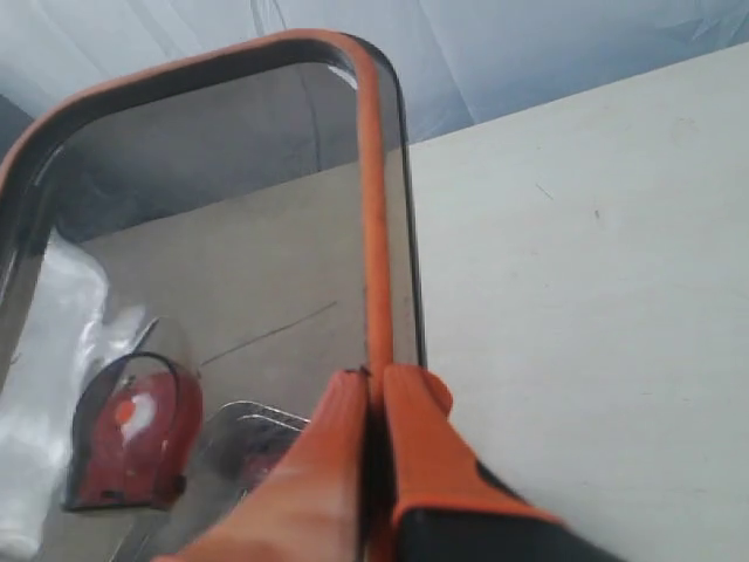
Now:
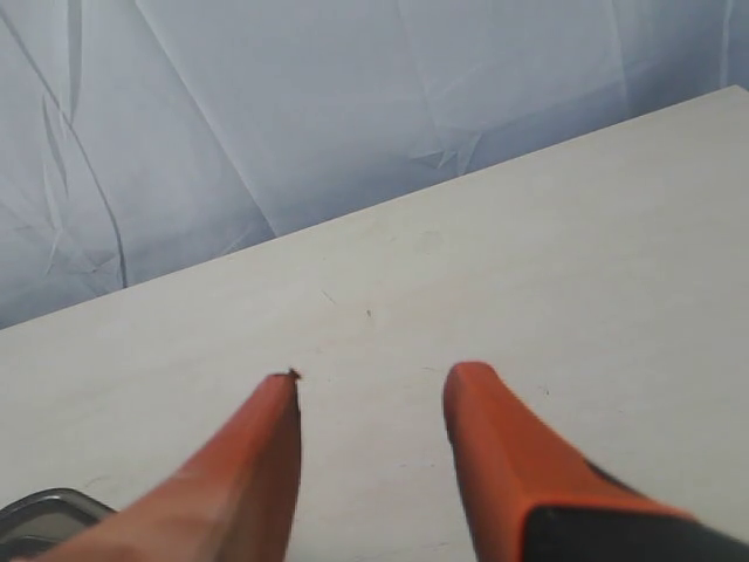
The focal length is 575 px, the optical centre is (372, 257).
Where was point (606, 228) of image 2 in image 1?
out of view
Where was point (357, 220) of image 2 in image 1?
[580, 105]
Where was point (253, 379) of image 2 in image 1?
[456, 276]
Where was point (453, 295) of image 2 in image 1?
[714, 199]
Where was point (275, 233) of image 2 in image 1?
[474, 119]
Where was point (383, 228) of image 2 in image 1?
[614, 115]
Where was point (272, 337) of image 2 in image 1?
[476, 233]
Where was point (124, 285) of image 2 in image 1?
[318, 168]
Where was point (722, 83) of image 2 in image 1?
out of view
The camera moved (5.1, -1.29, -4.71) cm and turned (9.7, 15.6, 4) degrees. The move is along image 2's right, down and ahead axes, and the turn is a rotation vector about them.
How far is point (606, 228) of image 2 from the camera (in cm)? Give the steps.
Match in image 1: out of view, so can't triangulate
Depth ~ 53.1 cm
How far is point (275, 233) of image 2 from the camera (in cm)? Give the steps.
Match in image 1: (474, 119)
Lens distortion: small
With the camera's turn undone = (474, 119) rotated by (-9.7, -15.6, -4) degrees = (309, 219)
Disparity in x = 309 - 275 = 34 px
Pixels from centre = 309 - 372 = -63 px
Depth = (focal length * move right - pixels from centre * move ahead) / disparity = (575 * 5.1 - (-63) * (-4.71)) / 34 = (2932.5 - 296.73) / 34 = 2635.77 / 34 = 77.5 cm
